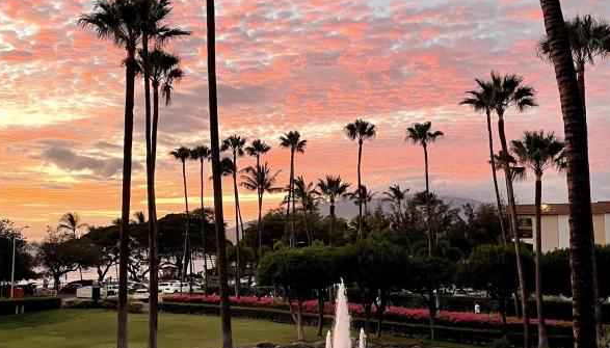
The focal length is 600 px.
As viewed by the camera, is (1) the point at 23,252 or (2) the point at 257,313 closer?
(2) the point at 257,313

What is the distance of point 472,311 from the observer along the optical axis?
4625cm

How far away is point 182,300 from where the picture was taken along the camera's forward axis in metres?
53.8

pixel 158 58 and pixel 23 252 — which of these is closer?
pixel 158 58

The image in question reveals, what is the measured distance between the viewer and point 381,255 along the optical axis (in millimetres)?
32925

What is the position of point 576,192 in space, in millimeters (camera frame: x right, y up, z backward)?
(3953, -273, -8752)

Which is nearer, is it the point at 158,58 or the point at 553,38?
the point at 553,38

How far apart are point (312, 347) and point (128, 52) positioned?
16955 mm

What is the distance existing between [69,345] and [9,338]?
6.78m

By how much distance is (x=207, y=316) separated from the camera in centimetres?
4762

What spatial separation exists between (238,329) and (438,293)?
15573 mm

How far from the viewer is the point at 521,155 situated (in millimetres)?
28577

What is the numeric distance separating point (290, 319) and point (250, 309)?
4.53 metres

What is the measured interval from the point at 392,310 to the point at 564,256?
1107 cm

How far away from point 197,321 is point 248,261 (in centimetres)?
3146

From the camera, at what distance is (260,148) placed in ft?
216

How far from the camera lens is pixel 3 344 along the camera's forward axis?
110 feet

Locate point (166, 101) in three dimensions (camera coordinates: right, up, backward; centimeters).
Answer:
(-564, 297, -2443)

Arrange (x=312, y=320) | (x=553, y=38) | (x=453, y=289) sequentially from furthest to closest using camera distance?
(x=453, y=289) → (x=312, y=320) → (x=553, y=38)

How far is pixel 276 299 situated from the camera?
51.1m

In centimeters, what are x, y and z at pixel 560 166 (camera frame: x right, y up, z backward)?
(1243, 35, -2918)

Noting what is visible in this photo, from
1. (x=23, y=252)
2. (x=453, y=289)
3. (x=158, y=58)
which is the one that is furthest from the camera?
(x=23, y=252)

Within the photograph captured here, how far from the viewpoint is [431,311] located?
3317cm
